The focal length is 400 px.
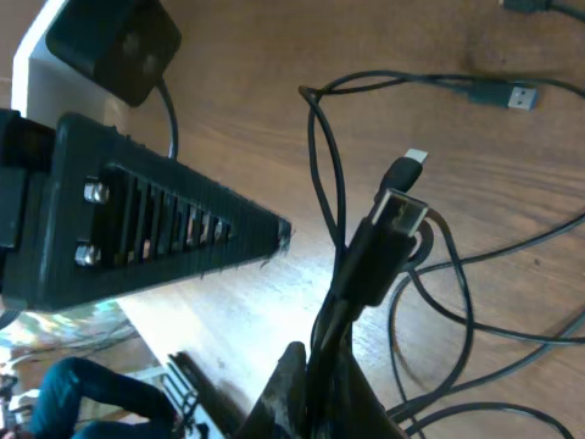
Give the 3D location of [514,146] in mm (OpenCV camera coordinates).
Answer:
(139, -45, 235)

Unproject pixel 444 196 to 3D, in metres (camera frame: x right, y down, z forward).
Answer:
(0.108, -0.016, 0.273)

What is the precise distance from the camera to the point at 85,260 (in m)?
0.136

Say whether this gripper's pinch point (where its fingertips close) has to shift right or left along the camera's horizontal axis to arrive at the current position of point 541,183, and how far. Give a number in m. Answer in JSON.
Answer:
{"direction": "right", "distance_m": 0.141}

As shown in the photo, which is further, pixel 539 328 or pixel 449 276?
pixel 449 276

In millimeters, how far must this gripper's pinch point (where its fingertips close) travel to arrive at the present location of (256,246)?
62

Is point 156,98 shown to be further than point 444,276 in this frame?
Yes

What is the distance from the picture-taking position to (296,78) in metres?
0.400

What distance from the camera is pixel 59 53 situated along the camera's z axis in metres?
0.164

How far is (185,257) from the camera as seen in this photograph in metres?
0.144

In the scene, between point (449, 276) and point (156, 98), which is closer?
point (449, 276)

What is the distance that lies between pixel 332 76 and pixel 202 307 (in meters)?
0.354

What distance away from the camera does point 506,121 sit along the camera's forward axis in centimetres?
23.9

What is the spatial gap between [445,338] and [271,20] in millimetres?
368

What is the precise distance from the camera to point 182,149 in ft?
1.990

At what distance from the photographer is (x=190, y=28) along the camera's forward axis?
58.8 cm

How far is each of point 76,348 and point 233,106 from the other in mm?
2413

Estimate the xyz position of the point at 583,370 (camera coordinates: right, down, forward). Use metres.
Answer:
(0.162, 0.084, 0.206)

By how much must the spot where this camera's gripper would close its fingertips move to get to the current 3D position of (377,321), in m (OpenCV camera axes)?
(0.062, 0.049, 0.225)

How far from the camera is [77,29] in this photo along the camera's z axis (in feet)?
0.535

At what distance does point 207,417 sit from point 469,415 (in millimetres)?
335

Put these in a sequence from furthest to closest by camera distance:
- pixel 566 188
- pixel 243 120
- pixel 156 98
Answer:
1. pixel 156 98
2. pixel 243 120
3. pixel 566 188

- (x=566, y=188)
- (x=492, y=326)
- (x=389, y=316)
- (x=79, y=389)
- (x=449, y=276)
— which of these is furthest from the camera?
(x=79, y=389)

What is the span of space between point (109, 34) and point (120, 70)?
0.016m

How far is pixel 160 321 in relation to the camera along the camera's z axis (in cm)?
67.0

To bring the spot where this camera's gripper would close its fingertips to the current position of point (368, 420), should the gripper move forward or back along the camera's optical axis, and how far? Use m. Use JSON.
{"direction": "back", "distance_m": 0.036}

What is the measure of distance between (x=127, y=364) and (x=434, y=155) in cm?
250.0
